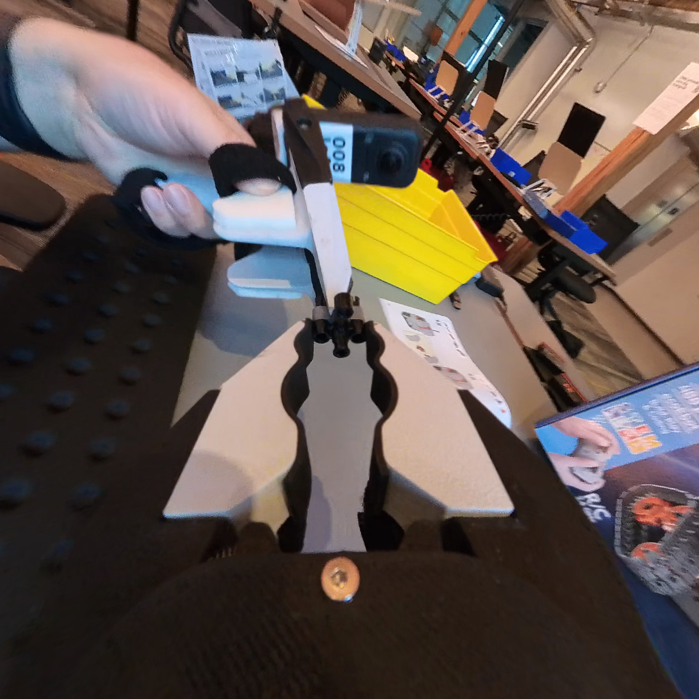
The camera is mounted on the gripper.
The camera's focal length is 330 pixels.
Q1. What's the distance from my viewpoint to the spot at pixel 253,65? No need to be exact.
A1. 117 centimetres

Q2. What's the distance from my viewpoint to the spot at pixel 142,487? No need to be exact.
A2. 7 centimetres

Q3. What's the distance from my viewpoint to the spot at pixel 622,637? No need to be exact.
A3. 5 centimetres

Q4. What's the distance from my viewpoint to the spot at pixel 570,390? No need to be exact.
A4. 53 centimetres

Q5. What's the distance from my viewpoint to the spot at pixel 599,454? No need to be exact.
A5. 33 centimetres

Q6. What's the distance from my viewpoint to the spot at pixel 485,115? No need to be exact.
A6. 297 centimetres

